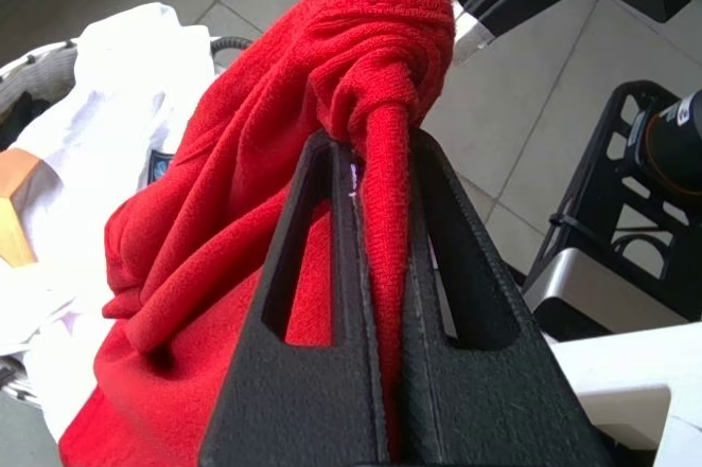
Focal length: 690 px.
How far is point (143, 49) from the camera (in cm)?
73.5
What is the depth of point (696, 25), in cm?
154.9
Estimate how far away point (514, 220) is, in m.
1.234
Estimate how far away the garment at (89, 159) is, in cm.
70.3
